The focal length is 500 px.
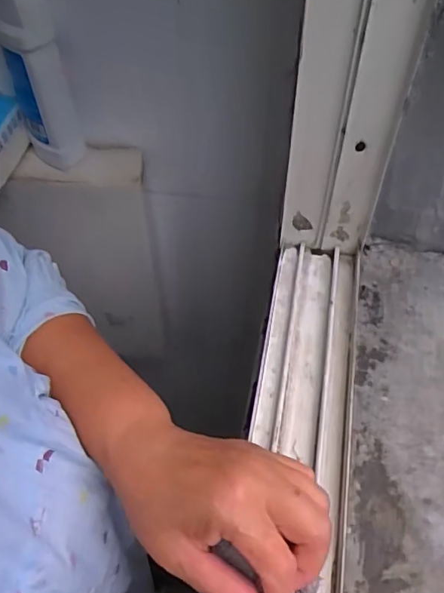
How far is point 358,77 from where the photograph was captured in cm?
32.8

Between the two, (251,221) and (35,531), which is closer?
(35,531)

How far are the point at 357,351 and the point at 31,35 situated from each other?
1.424 ft

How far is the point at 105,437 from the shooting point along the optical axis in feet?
0.99

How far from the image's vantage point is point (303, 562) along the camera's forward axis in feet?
0.88

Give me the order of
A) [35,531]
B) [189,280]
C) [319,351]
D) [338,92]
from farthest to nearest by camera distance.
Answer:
[189,280], [319,351], [338,92], [35,531]

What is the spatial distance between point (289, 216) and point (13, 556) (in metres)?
0.32

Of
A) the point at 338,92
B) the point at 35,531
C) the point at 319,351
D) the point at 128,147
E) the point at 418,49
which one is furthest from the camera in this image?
the point at 128,147

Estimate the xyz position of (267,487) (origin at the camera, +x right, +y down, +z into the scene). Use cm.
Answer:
(2.4, 10.3, 26.8)

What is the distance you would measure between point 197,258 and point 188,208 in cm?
9.4

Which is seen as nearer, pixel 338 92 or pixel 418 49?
pixel 418 49

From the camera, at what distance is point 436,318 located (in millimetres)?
415

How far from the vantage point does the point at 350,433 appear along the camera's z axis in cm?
36.0

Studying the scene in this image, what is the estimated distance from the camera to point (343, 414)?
36.6 cm

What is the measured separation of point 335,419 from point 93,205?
407 millimetres

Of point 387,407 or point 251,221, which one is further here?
point 251,221

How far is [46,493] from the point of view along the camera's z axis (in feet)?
0.92

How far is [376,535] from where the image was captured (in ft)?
1.05

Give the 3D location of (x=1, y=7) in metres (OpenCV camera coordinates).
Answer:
(-0.214, -0.280, 0.490)

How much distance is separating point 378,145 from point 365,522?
0.840 ft

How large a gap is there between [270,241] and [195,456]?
46.9 centimetres

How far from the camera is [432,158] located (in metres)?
0.38

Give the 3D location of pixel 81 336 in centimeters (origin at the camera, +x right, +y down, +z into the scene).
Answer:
(-10.4, 3.0, 36.9)
